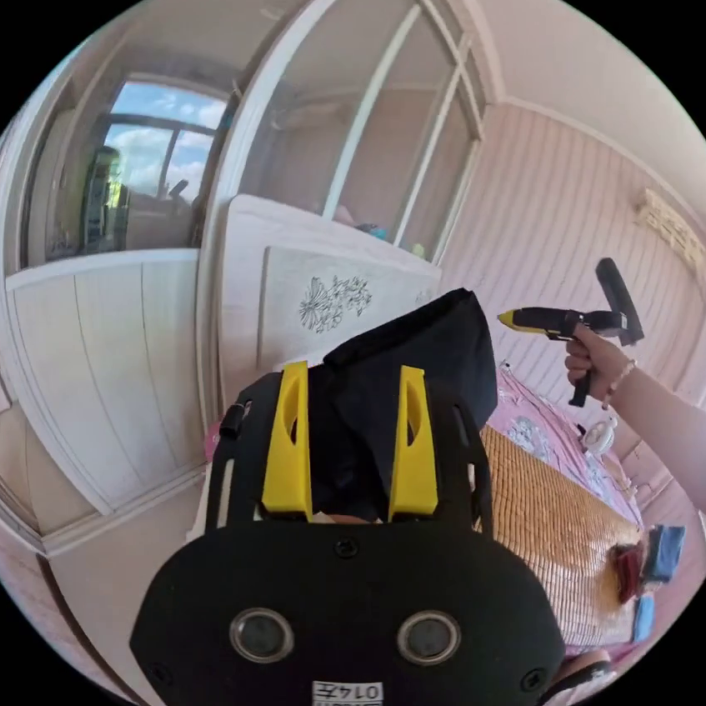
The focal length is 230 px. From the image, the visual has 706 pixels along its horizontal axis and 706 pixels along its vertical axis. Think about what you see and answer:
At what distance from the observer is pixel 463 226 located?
2152mm

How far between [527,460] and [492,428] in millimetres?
269

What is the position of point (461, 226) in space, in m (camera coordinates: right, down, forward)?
(1.156, -1.370, 2.166)

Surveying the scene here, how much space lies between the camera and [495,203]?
1902 mm

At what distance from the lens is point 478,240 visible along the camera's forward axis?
2096mm

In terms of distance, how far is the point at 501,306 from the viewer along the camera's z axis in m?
2.102

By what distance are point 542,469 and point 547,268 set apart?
1914mm

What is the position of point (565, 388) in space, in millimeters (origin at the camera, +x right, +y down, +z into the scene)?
(2216, 346, 1822)

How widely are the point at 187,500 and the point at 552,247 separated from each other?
11.139 ft

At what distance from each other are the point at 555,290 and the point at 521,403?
1.209 metres

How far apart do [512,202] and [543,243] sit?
1.764 ft

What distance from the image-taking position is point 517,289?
1.981m

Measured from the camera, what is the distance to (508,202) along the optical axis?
1.821 m

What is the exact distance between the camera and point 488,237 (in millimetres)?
2036

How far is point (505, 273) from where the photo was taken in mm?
2017

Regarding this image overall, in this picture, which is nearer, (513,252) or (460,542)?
(460,542)

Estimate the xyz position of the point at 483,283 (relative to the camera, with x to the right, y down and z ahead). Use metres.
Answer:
(1.354, -0.729, 2.165)

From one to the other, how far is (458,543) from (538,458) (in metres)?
1.498

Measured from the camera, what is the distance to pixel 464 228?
215.2 centimetres
